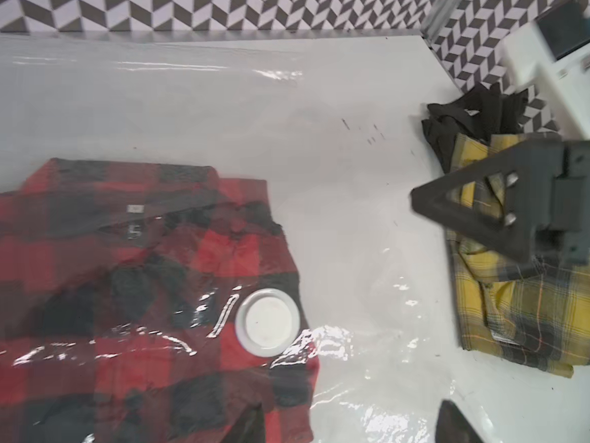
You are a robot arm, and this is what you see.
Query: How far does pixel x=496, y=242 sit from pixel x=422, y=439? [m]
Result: 0.248 m
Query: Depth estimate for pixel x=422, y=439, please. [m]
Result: 0.347 m
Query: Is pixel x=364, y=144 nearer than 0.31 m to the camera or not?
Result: no
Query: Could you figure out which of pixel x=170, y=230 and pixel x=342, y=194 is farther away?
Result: pixel x=342, y=194
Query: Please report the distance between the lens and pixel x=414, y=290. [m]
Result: 0.416 m
